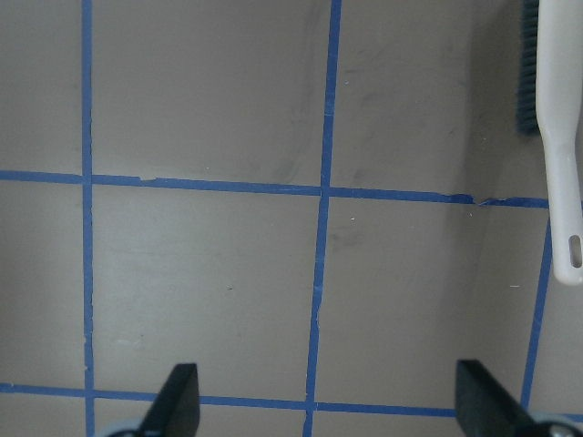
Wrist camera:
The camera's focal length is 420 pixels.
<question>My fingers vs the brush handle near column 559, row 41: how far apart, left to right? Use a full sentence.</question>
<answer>Lining my fingers up with the brush handle near column 559, row 41 takes a sideways move of 21.5 cm to the right.</answer>
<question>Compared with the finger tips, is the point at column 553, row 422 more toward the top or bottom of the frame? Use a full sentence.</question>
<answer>The point at column 553, row 422 is closer to the bottom edge than the finger tips.</answer>
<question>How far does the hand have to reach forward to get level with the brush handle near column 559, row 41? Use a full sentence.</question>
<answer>The along-axis distance from the fingertips to the brush handle near column 559, row 41 works out to 21.5 cm.</answer>
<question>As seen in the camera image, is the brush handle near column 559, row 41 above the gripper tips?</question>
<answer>Yes.</answer>
